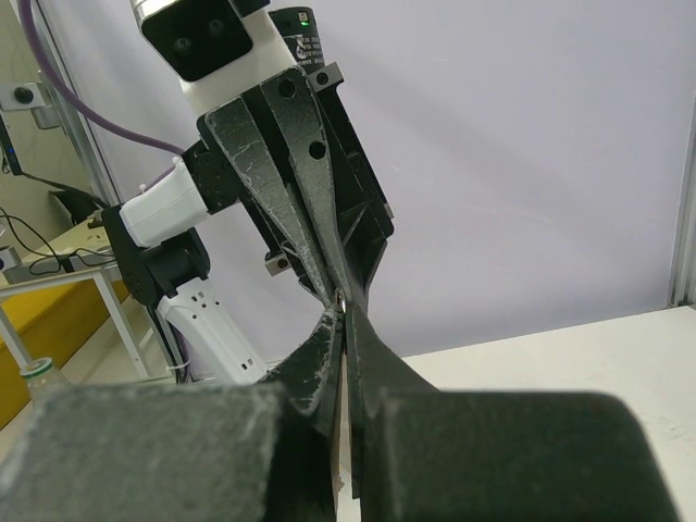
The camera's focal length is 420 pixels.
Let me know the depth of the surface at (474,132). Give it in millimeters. ~709 millimeters
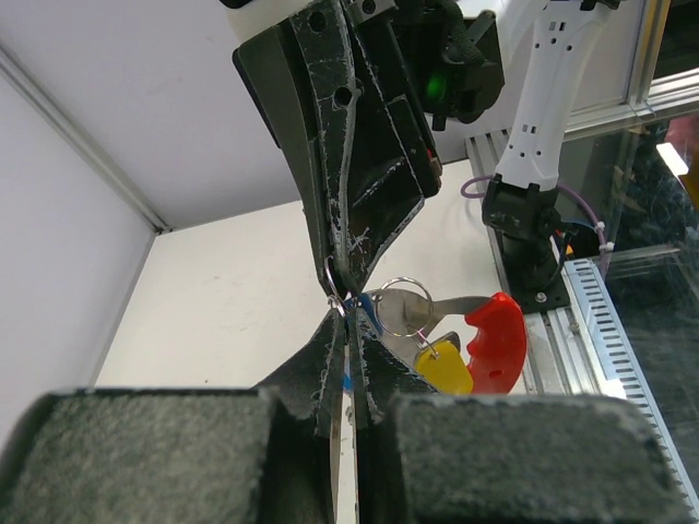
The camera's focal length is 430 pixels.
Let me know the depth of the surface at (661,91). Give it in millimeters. ~739 millimeters
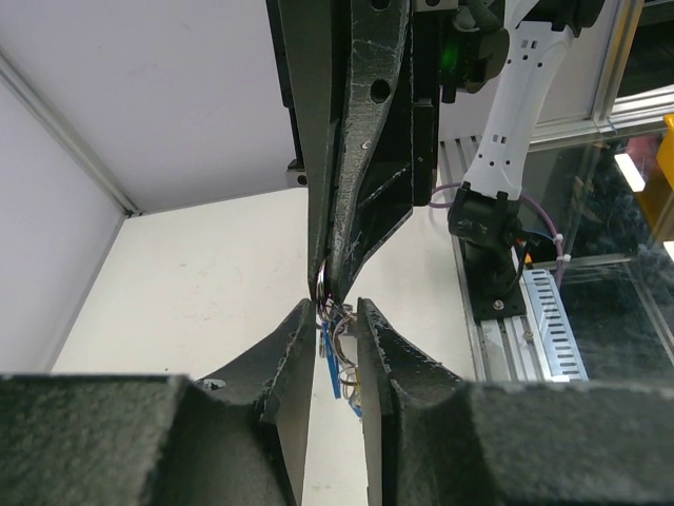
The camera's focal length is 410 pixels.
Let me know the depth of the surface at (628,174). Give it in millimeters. ~655 millimeters
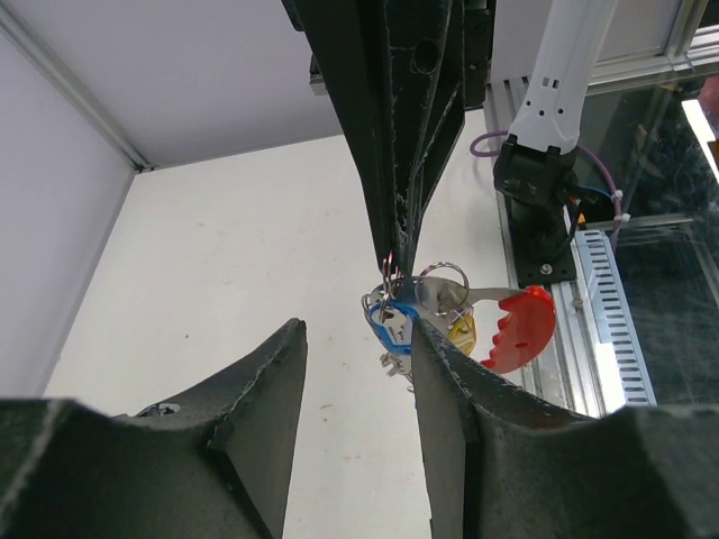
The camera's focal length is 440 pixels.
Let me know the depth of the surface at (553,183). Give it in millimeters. ~472 millimeters
